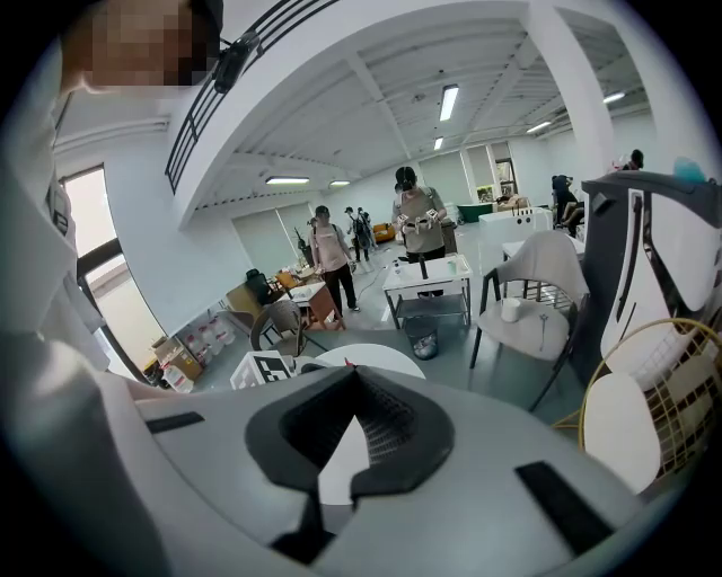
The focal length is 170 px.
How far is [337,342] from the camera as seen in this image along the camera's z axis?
1.745 metres

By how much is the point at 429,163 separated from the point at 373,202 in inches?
93.71

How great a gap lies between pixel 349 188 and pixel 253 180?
3.384 metres

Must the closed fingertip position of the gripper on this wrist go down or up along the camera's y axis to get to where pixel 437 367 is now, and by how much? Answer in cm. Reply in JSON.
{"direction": "down", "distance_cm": 55.2}

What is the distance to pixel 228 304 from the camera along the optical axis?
3.182 metres

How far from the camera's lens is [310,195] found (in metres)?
5.701

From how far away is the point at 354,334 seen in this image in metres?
1.777

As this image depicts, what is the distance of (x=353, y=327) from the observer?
7.803 ft

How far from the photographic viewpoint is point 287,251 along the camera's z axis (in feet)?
16.242

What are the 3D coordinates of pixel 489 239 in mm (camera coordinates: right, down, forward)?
(2641, -896, 2903)

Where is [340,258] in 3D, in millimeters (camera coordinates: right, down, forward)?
(-265, -360, 2419)

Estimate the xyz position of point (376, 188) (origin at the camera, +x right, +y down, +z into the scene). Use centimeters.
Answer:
(60.8, -327.3, 540.9)

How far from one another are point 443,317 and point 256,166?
329.9 centimetres

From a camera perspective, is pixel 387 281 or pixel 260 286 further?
pixel 260 286

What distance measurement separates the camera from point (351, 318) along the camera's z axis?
2616 millimetres

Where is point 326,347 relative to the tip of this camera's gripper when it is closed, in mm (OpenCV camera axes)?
(-331, 625, 1614)

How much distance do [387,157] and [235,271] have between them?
5.339 meters

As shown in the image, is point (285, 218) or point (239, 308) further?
point (285, 218)

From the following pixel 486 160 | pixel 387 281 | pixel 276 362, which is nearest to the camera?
pixel 276 362

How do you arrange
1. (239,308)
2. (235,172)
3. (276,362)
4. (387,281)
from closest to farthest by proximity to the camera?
(276,362) → (387,281) → (235,172) → (239,308)

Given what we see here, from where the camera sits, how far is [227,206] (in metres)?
3.347

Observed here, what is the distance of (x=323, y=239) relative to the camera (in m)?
2.262

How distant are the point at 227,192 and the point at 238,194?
1.505ft

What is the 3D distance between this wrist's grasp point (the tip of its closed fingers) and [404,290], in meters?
1.312

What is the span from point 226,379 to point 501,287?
3.867 m

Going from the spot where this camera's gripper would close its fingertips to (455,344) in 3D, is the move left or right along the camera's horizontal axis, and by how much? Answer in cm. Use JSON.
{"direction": "right", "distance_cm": 76.9}

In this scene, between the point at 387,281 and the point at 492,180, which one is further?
the point at 492,180
